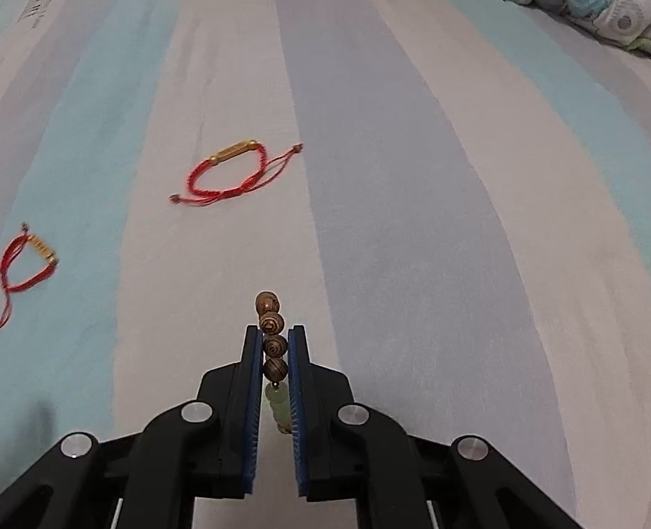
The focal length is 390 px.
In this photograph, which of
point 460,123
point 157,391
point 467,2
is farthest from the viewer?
point 467,2

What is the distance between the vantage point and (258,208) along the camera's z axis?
0.287 meters

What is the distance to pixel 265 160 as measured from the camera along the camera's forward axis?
0.308 m

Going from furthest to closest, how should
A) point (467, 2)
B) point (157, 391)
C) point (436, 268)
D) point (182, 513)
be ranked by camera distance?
point (467, 2) → point (436, 268) → point (157, 391) → point (182, 513)

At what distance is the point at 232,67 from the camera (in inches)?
15.14

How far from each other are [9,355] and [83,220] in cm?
13.3

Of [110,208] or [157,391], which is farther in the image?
[110,208]

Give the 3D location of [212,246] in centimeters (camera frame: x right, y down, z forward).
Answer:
(-8.2, -1.3, 27.2)

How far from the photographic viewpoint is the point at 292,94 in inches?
14.06

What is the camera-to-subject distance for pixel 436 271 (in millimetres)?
267

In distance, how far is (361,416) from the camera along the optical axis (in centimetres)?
7.3

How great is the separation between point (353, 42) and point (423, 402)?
0.399 meters

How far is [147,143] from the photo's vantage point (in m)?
0.326

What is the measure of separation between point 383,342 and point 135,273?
18.4 centimetres

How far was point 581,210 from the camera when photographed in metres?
0.298

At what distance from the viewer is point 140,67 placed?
39.3 centimetres

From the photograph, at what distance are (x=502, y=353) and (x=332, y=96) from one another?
27.9 centimetres

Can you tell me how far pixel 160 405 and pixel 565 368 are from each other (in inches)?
11.08

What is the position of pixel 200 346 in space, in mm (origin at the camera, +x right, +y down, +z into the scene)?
(-80, 54, 237)

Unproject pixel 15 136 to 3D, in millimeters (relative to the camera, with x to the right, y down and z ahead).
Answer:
(-380, -157, 342)

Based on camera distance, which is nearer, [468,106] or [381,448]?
[381,448]

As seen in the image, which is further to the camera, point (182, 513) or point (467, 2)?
point (467, 2)

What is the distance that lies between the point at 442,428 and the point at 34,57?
0.743m
